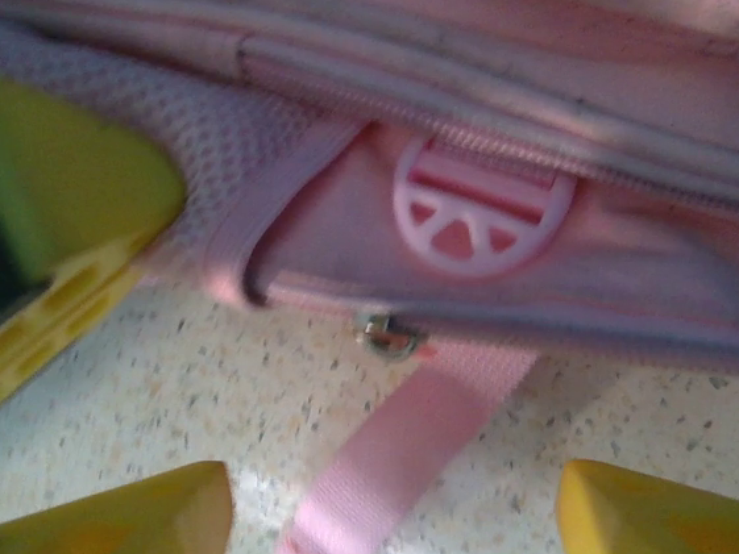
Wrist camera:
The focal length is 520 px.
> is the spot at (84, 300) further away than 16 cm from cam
No.
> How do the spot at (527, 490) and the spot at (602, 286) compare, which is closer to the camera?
spot at (602, 286)
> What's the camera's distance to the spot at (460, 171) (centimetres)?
9.7
